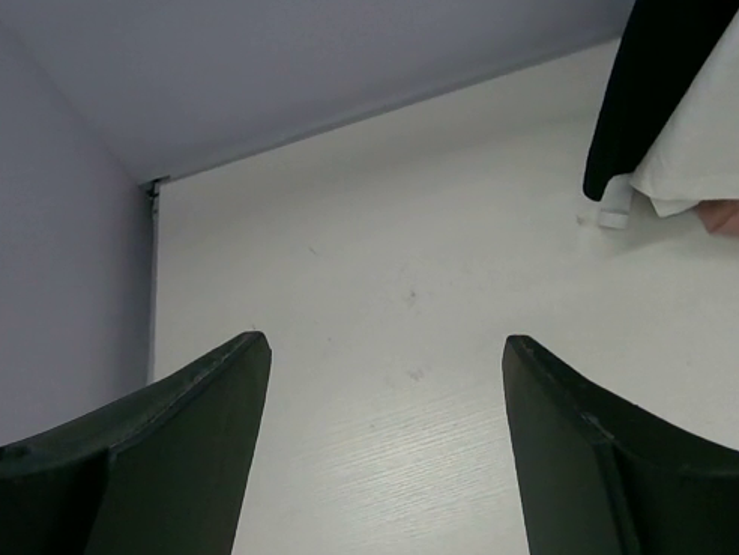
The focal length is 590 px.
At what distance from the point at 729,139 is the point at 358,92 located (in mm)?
469

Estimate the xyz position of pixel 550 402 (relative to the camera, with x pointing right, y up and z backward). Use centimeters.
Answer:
(3.1, -2.1, -9.8)

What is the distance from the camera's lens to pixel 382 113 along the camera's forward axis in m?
0.772

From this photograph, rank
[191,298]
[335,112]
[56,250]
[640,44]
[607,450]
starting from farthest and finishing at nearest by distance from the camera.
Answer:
[335,112] > [191,298] > [56,250] > [640,44] > [607,450]

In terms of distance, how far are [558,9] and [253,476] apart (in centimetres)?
65.7

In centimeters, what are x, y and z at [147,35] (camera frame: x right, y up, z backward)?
(-24.9, 27.3, -67.2)

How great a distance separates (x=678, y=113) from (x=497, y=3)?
34.8 cm

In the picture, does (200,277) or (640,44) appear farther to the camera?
(200,277)

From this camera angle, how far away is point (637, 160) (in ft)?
1.675

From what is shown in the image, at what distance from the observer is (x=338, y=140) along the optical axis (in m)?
0.763

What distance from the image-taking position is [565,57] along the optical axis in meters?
0.736

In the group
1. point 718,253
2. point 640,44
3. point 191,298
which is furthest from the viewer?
point 191,298

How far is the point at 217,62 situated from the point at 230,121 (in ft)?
0.284

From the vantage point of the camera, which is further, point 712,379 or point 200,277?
point 200,277

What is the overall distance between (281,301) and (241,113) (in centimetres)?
28.1

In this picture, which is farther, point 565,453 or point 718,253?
point 718,253

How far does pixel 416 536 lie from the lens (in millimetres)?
474

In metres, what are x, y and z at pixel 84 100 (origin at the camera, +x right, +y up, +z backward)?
(-0.341, 0.213, -0.720)

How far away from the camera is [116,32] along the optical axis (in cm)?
66.3

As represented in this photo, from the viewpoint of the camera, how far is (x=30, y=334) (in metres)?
0.532

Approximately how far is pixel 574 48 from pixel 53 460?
81.2 cm

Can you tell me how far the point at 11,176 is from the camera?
57.3cm

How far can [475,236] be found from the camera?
0.621 m
